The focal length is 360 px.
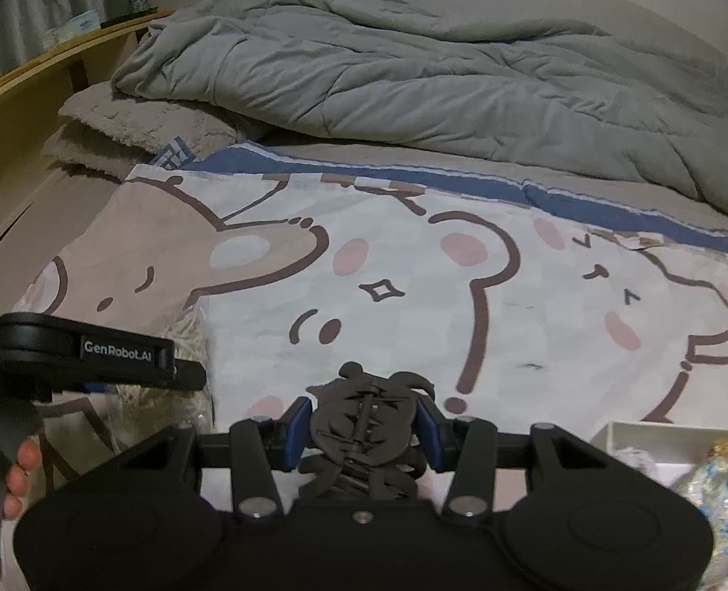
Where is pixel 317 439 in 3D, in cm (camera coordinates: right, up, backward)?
(-1.6, -5.0, -11.7)

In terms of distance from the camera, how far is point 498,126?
0.490 metres

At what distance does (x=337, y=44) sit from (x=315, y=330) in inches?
22.68

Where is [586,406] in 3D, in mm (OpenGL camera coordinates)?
(162, -78, -214)

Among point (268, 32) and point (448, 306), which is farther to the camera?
point (268, 32)

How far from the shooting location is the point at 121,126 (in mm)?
466

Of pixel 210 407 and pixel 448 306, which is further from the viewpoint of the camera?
pixel 448 306

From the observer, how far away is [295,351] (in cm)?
26.0

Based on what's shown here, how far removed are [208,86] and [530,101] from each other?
0.522 meters

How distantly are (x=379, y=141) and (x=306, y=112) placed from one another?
0.418 feet

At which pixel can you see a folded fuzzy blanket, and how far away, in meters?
(132, 126), 0.471 meters

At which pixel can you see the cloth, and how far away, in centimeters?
(455,295), 28.9 centimeters

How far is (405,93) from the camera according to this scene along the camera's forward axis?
0.497 metres

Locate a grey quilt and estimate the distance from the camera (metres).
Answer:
(431, 78), 0.507 metres

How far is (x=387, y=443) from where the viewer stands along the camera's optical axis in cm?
12.2

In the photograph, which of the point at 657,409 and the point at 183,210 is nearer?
the point at 657,409

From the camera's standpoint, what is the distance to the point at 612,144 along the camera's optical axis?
45.3cm

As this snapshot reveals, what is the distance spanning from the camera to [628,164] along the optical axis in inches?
18.03

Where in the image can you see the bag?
(185, 338)

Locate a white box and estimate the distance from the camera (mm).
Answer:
(647, 439), 154 mm

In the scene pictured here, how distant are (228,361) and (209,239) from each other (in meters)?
0.171

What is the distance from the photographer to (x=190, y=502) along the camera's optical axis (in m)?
0.050
